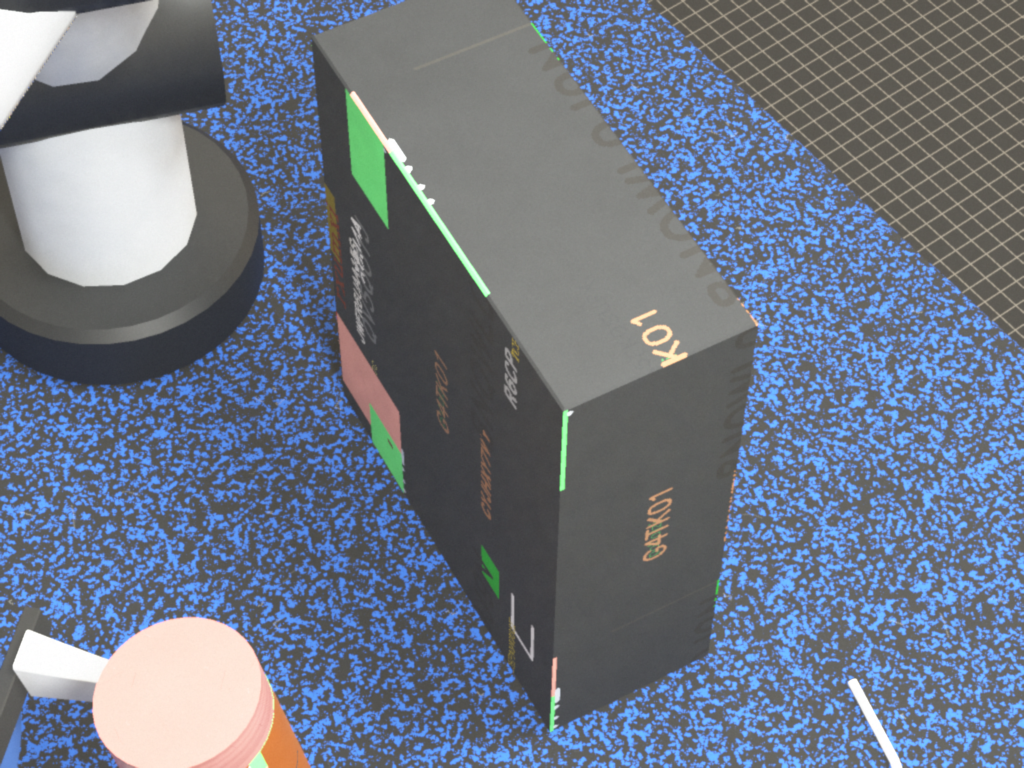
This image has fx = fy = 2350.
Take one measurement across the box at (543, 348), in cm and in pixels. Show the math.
Real size ≈ 24.9 cm
Edges: (345, 23), (712, 624)
Apparent size = √((712 − 345)² + (624 − 23)²) = 704 px
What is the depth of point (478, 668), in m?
0.856
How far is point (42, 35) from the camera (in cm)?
66.4
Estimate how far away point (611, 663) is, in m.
0.822
